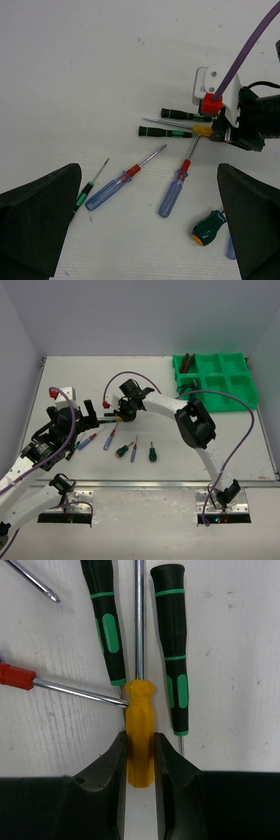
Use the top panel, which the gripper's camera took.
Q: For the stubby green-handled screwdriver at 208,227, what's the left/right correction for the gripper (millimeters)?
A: right 85
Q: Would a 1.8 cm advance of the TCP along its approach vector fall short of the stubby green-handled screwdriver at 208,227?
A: Yes.
